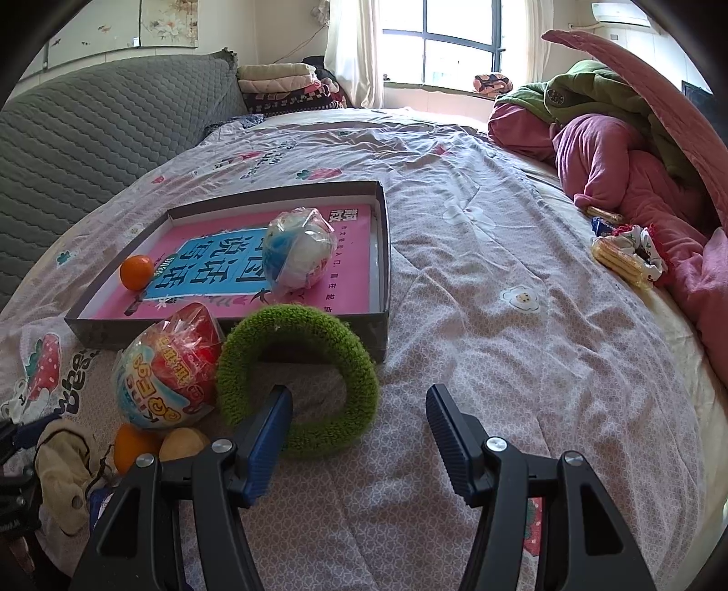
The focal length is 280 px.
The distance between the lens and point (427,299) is 0.20 m.
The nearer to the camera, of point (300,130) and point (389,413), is point (389,413).
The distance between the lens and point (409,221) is 0.29 m.
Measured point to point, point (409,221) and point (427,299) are 0.13 m apart.
